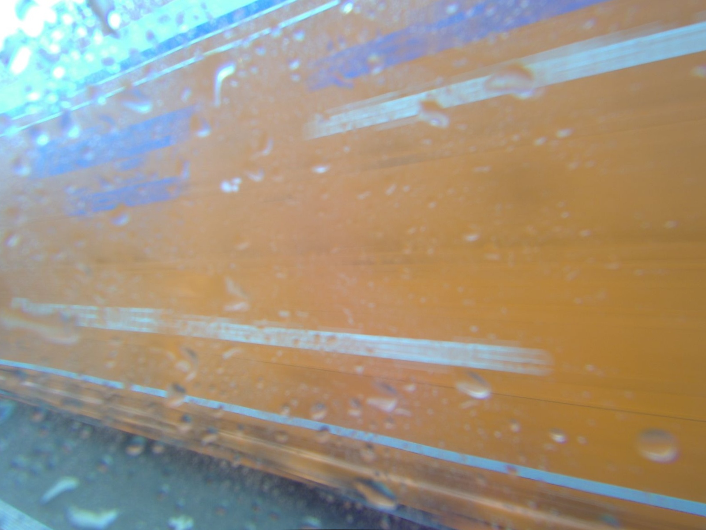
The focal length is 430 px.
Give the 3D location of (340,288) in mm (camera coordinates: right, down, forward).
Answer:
(-75, 136, 2570)

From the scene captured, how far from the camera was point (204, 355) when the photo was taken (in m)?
3.14

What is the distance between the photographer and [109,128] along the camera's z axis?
150 inches

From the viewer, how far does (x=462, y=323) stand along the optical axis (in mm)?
2224

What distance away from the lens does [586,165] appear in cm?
196

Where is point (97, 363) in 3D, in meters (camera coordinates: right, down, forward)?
(-2.32, 0.86, 3.82)

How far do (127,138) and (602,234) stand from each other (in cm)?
364

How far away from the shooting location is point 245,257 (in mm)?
2998

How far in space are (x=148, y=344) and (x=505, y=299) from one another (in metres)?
2.86

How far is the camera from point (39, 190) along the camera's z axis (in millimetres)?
4375

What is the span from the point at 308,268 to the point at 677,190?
1.84 metres

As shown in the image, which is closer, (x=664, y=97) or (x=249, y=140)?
(x=664, y=97)

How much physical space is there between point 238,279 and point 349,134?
123 cm

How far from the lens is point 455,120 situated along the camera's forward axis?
225 cm

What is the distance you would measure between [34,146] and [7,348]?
2.23 meters

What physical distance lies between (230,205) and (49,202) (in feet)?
8.25

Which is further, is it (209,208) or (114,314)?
(114,314)

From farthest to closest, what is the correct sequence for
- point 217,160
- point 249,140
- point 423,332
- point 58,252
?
point 58,252
point 217,160
point 249,140
point 423,332

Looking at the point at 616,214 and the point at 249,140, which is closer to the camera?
the point at 616,214

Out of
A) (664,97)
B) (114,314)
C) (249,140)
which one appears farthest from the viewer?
(114,314)

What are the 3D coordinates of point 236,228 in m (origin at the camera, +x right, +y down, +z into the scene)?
(-0.83, -0.25, 3.07)

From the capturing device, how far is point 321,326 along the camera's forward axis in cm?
266

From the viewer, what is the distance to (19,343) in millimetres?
4429
